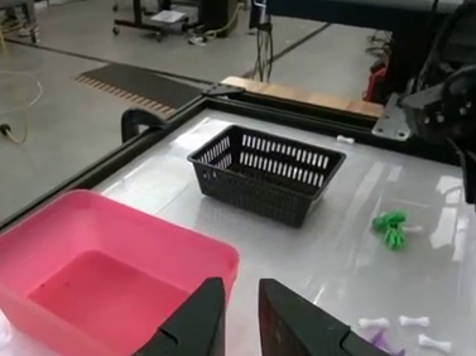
Suppose someone nudged the white bone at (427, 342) farther from the gripper. In the camera's view, would it shift left or right?
Answer: right
Suppose the white bone gets nudged to the left in the picture; would it end up more centred?
Answer: yes
